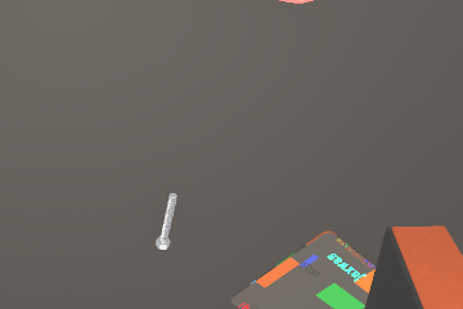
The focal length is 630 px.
side shift to align with the card (cm; positive means left): -6.3
the surface at column 0, row 241 side-to-side offset from the gripper axis (cm; positive means left): +6.5
Euclidean distance to the bolt from fingertips (cm): 13.8
finger-to-surface at column 414, row 214 gap (cm): 16.8
